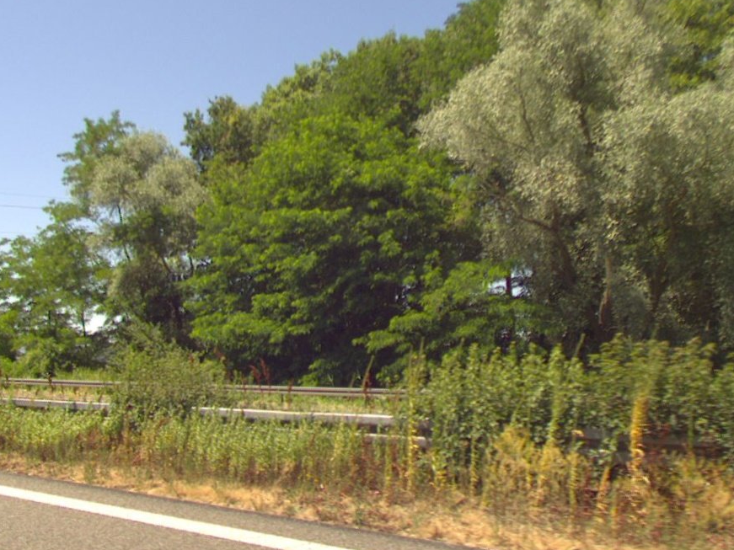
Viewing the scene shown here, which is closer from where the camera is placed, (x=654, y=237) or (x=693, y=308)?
(x=654, y=237)

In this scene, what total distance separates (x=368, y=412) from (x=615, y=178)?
24631 millimetres

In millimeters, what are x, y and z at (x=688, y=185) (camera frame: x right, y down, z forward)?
(10646, -2833, 30083)

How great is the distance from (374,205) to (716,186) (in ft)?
43.2

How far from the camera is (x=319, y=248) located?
36.6 meters

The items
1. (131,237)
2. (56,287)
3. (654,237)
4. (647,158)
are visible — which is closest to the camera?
(647,158)

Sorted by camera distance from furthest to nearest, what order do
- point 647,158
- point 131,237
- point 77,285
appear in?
1. point 77,285
2. point 131,237
3. point 647,158

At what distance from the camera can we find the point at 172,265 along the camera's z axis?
5183 cm

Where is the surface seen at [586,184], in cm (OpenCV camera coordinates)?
(773, -311, 3176)

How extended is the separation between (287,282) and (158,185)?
489 inches

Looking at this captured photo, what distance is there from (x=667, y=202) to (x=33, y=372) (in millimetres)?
35244

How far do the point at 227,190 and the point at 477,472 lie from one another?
140 feet

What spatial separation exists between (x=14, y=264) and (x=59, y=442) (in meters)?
45.9

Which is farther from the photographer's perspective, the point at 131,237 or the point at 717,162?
the point at 131,237

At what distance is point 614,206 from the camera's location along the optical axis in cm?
3571

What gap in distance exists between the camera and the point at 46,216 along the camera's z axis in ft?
175

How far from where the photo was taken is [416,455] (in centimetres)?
844

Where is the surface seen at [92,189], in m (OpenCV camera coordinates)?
(-17.48, -5.32, 52.19)

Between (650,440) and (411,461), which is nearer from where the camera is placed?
(650,440)

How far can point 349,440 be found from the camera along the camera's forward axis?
335 inches

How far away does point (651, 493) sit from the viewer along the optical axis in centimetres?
671

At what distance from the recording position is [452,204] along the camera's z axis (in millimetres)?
36804

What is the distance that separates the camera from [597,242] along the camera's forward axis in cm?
3809
